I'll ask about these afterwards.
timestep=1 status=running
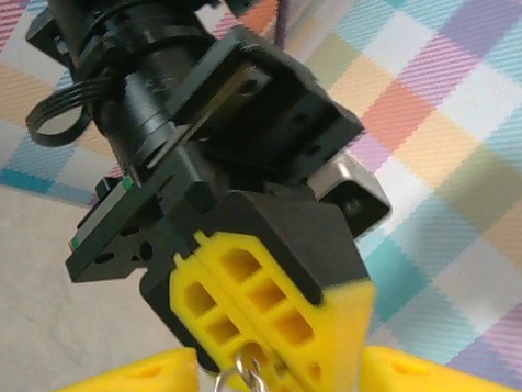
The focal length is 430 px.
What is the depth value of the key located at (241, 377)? 12.7cm.
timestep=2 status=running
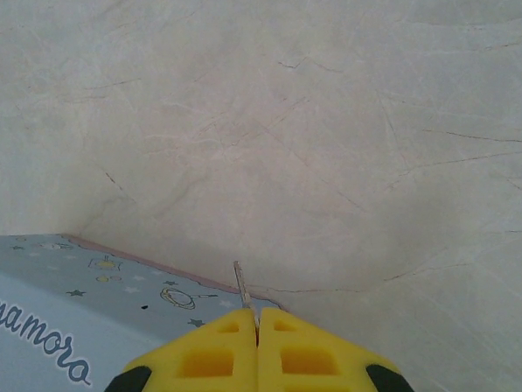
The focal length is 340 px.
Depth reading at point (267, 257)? 16.3cm.
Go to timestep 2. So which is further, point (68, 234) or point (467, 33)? Point (68, 234).
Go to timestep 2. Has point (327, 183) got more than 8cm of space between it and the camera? Yep.
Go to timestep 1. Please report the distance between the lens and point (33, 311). 54.0cm.
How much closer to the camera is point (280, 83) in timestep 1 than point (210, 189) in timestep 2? 4.7cm.
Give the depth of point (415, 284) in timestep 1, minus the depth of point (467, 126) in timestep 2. 44.5cm.
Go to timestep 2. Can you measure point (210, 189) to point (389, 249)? 9.0cm.
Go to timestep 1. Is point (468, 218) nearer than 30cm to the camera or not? Nope.
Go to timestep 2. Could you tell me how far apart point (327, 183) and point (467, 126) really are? 5.8cm.
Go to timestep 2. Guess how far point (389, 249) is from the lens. 14.3cm.
